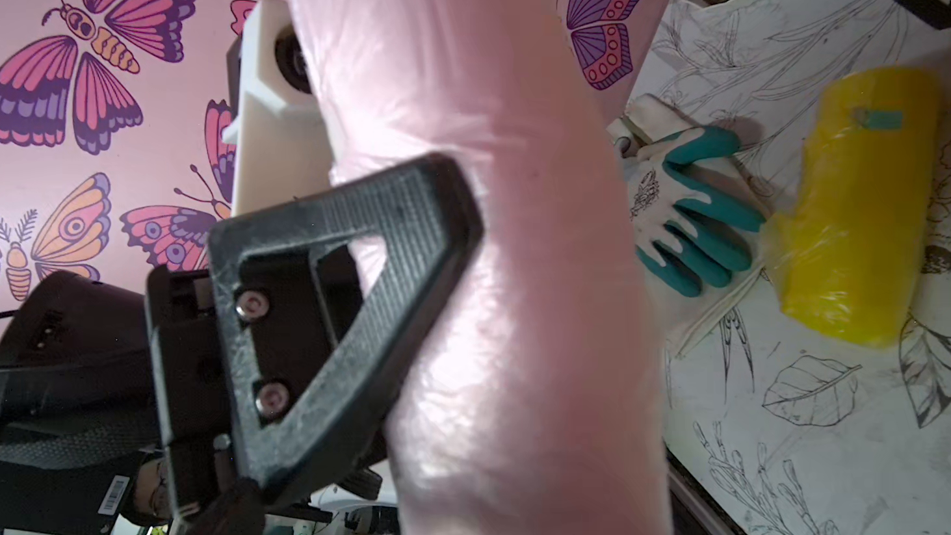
- With focus locked on the yellow roll at column 854, row 208, does the teal-and-white glove at column 685, row 208 sit behind the focus or in front of the focus? Answer in JSON.
- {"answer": "behind the focus"}
- Seen from the wrist camera, should the robot steer its gripper right or left to approach the yellow roll at column 854, row 208? Answer in JSON.
- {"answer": "right"}
- Dragging the mouse pointer from the yellow roll at column 854, row 208 to the teal-and-white glove at column 685, row 208 in this image, which way would it move, left or right? Answer in JSON.
- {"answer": "left"}
- Considering only the yellow roll at column 854, row 208 and the teal-and-white glove at column 685, row 208, is the teal-and-white glove at column 685, row 208 in the foreground or the background? Answer in JSON.
- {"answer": "the background"}
